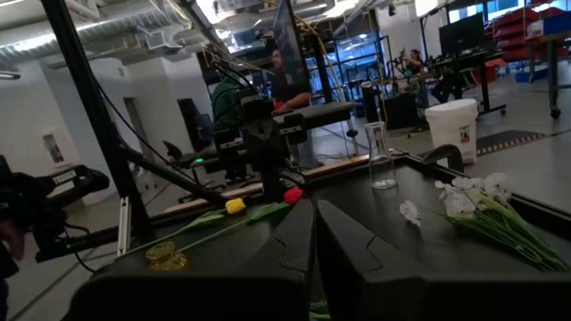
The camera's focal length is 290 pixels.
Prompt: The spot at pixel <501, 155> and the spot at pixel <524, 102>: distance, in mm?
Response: 2496

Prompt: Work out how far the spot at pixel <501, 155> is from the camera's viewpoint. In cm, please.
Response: 283.3

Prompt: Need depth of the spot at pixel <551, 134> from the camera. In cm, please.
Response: 300.6

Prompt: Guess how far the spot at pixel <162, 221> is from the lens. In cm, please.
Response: 77.3

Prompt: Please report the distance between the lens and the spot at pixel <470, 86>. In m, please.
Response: 4.450

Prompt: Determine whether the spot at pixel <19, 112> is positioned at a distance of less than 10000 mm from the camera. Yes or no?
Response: Yes.

